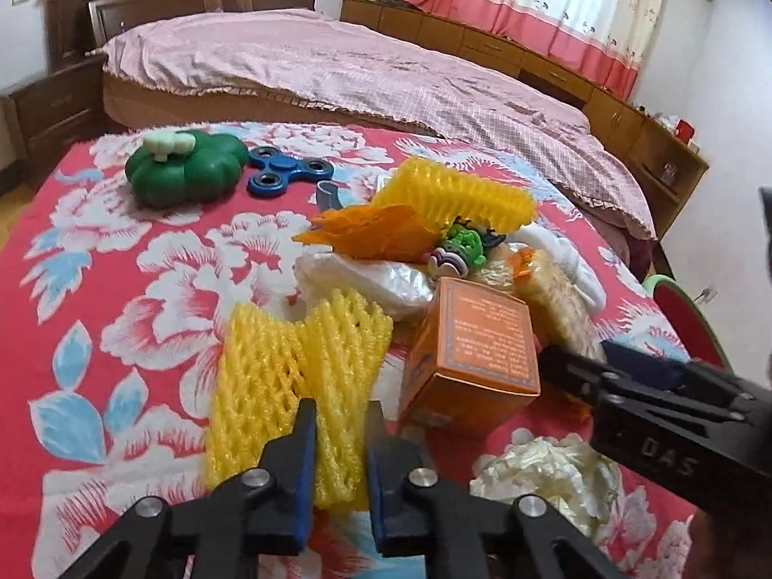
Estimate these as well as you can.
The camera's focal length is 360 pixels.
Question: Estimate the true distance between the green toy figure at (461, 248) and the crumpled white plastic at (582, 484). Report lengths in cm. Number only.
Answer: 11.5

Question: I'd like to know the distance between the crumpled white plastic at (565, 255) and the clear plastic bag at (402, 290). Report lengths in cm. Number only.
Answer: 12.3

